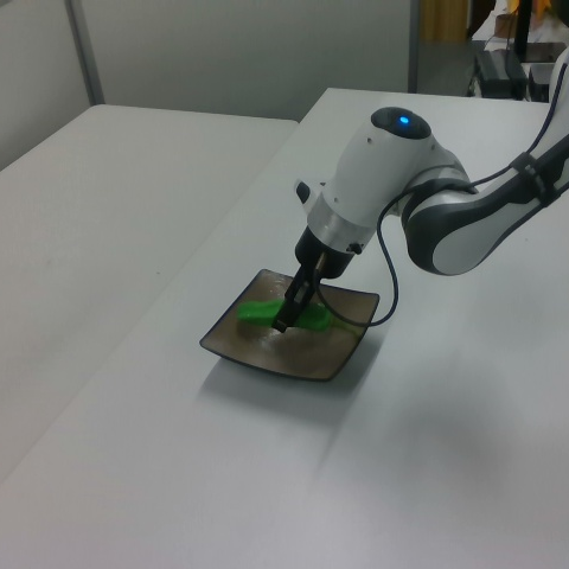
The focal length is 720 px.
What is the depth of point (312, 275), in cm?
95.4
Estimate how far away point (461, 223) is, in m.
0.811
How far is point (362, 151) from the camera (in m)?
0.841
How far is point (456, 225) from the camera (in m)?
0.811
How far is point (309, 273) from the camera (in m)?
0.954
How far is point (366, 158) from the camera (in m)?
0.838
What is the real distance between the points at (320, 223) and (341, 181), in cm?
6.4
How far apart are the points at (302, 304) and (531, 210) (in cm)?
30.9
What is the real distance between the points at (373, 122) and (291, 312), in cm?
27.9
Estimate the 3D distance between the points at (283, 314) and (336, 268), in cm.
10.3
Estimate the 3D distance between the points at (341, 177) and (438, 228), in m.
0.135
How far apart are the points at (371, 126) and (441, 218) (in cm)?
13.4
